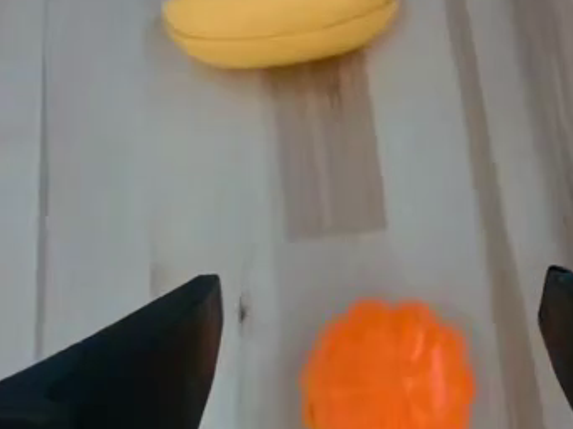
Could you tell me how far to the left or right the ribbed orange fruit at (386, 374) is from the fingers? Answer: Something like 0.7 cm to the right.
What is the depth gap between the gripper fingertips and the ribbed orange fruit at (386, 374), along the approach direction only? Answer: Roughly 3.3 cm.
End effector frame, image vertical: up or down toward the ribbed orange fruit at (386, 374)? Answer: Down, in the image.
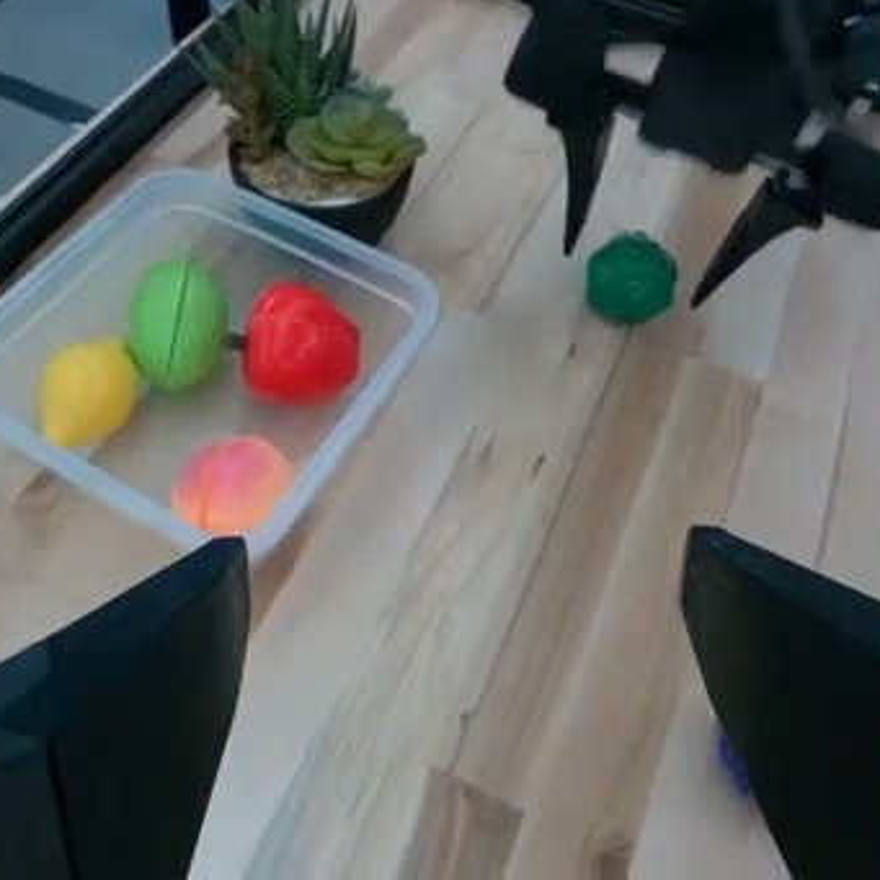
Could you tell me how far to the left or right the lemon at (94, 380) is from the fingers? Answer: Something like 14.5 cm to the left.
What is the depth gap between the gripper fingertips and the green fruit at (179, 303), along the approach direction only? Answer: Roughly 30.1 cm.
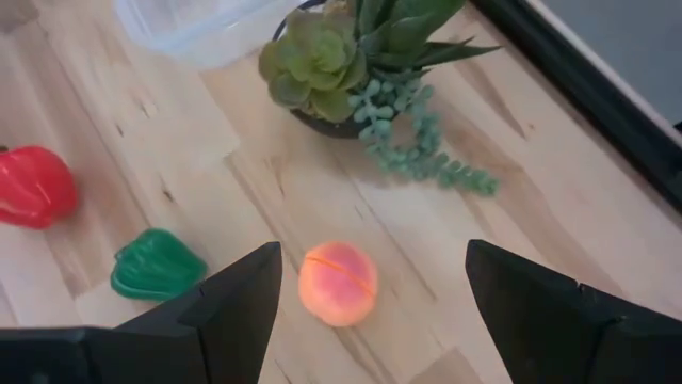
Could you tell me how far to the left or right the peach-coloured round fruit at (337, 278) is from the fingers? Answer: Something like 1.4 cm to the left.
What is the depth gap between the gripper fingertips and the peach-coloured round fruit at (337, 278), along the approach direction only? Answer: Roughly 8.6 cm.
